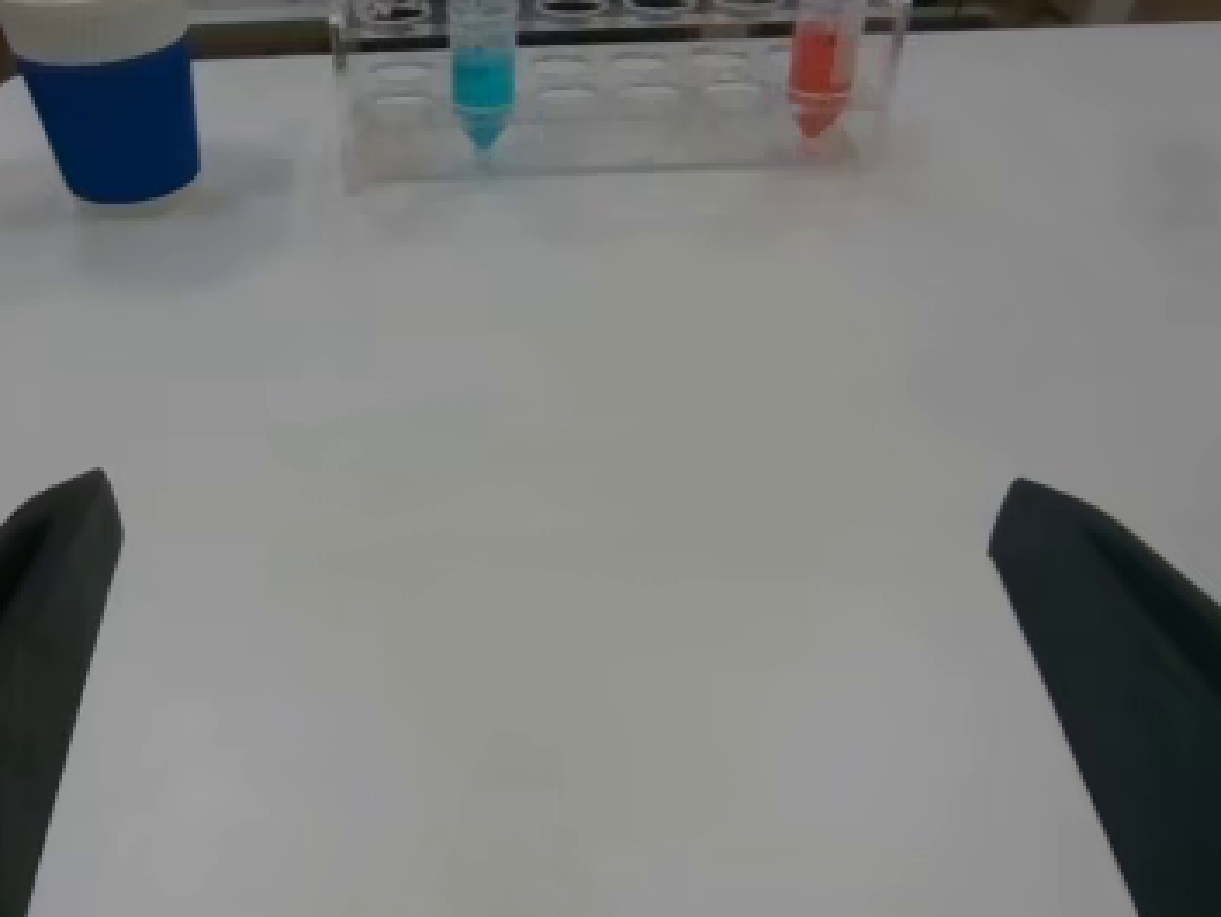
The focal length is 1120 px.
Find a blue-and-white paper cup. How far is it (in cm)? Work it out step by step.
Position in the image: (122, 39)
Edge pixels: (25, 80), (187, 68)
Size in the image = sqrt((187 - 25)^2 + (80 - 68)^2) = 162 px
Real size ≈ 6.4 cm
Distance = focal length * real size / size in the image = 1120 * 6.4 / 162 = 44.2 cm
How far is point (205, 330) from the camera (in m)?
0.417
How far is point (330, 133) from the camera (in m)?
0.542
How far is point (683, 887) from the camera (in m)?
0.248
